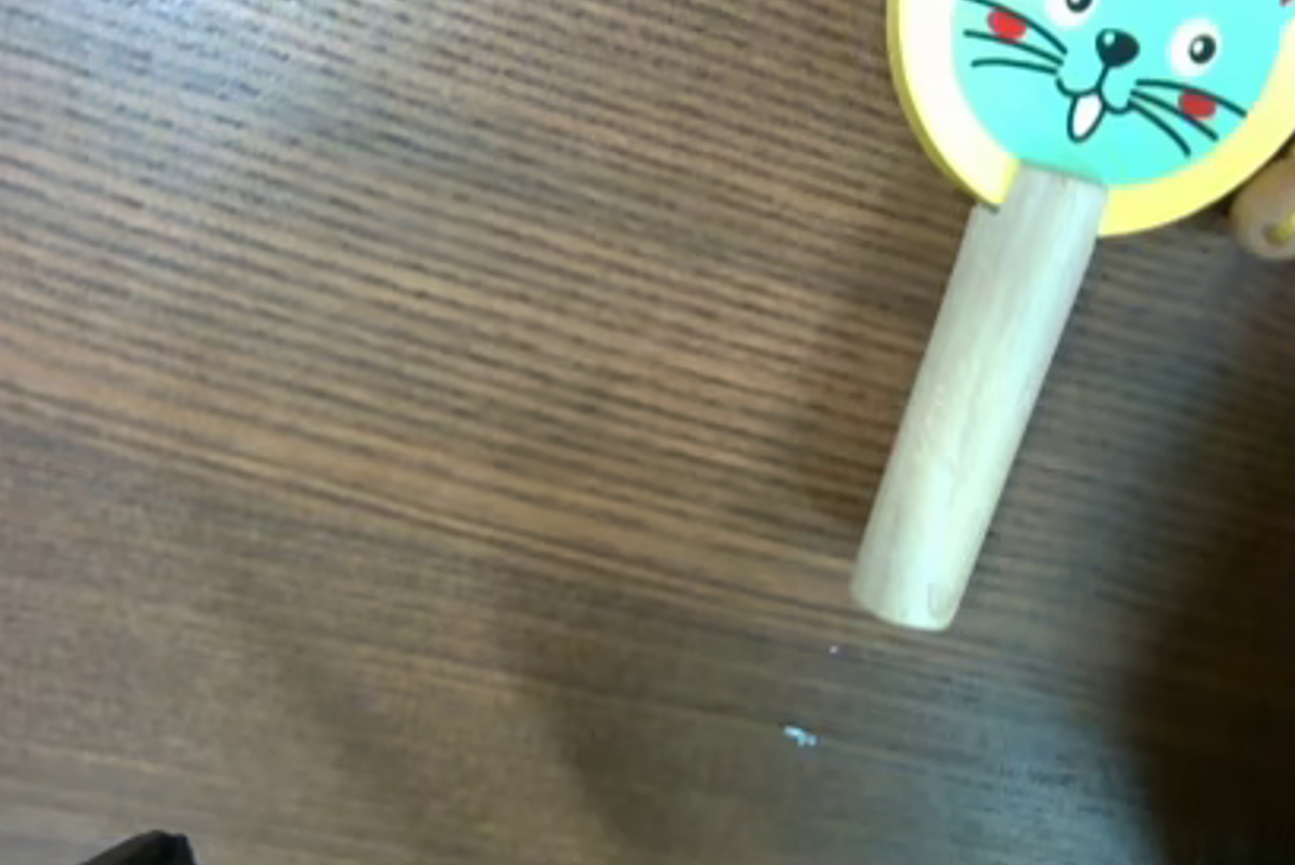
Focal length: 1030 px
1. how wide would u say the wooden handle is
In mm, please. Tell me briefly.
The true width of the wooden handle is 15 millimeters.
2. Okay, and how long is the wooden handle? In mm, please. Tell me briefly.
The longest side of the wooden handle is approximately 57 millimeters.
